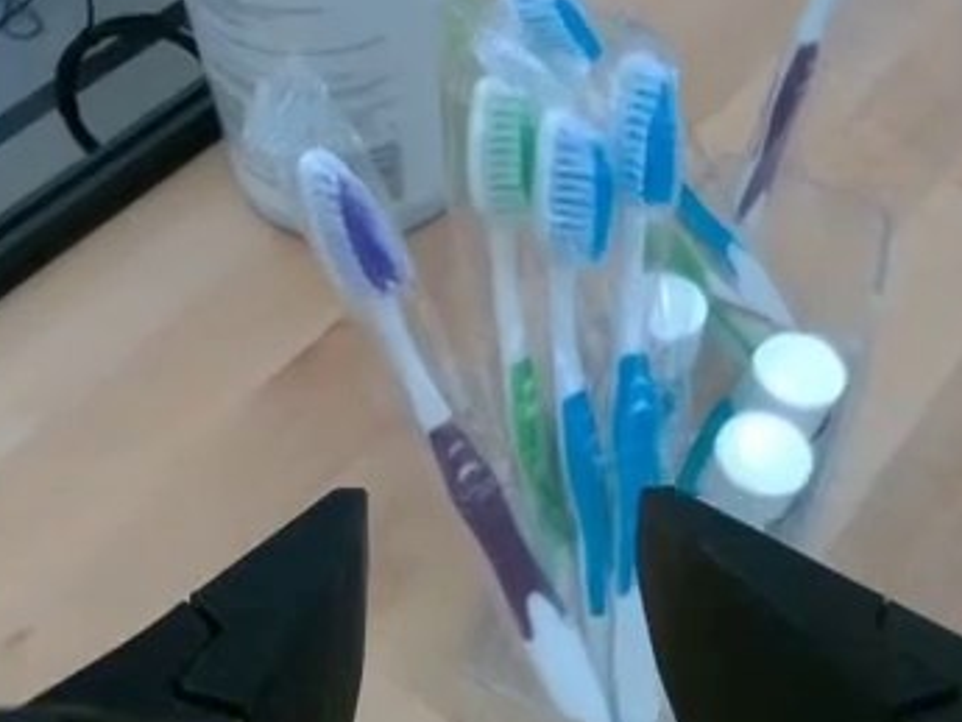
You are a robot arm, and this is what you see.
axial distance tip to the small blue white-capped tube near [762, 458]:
3.6 inches
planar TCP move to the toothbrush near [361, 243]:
0.8 inches to the left, 0.7 inches up
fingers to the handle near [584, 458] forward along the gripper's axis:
3.7 inches
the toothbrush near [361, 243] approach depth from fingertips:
2.8 inches
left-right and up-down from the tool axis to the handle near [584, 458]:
1.1 inches to the right, 1.5 inches down
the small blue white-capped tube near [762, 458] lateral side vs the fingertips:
Right
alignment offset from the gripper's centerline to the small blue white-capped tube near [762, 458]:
2.8 inches to the right, 1.5 inches down
